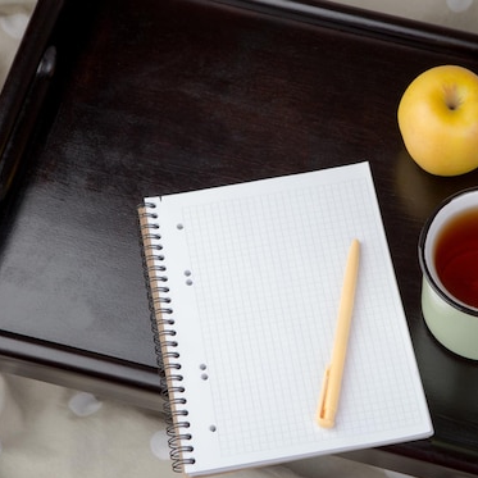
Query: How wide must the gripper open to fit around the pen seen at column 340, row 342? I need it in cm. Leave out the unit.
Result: 0.9
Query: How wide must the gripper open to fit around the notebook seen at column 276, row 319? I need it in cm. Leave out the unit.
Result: 17.6
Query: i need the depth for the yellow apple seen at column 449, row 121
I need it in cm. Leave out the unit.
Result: 111.4
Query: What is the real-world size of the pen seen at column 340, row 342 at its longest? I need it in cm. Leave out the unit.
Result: 13.4
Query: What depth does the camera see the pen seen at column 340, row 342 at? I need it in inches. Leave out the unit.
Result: 42.9
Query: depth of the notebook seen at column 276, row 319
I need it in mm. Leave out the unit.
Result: 1109
